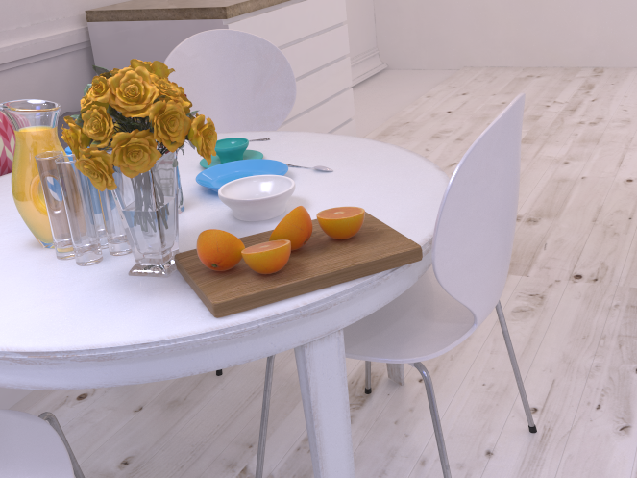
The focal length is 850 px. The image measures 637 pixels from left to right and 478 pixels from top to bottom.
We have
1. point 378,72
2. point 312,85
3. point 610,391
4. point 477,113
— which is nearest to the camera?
point 610,391

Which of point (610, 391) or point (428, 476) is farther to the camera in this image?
point (610, 391)

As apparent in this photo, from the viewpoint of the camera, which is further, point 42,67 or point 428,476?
point 42,67

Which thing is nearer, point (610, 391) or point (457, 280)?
point (457, 280)

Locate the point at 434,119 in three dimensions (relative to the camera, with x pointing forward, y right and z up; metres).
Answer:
(4.62, 0.64, 0.65)

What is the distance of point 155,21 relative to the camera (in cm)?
326

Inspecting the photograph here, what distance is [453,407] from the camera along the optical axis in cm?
208

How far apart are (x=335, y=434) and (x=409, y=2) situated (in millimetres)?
4937

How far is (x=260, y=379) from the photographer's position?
2295 millimetres

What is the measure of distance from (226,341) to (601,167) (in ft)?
9.06

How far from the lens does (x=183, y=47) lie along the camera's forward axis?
249cm

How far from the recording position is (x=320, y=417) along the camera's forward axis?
1369 mm

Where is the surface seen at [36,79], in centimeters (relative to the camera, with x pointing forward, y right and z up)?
(326, -106, 60)

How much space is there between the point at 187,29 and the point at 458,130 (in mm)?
1707

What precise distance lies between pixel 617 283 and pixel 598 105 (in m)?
2.26

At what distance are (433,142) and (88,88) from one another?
302cm

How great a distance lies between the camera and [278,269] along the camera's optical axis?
1.29 meters

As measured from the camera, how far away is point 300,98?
3.67 meters

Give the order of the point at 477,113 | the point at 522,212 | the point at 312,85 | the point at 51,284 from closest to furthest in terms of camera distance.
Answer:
the point at 51,284
the point at 522,212
the point at 312,85
the point at 477,113

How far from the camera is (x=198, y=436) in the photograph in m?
2.08

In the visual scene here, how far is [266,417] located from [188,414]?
2.04 ft

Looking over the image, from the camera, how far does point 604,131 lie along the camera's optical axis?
4.12m

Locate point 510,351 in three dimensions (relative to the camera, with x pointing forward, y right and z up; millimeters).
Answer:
(1866, 423, -247)
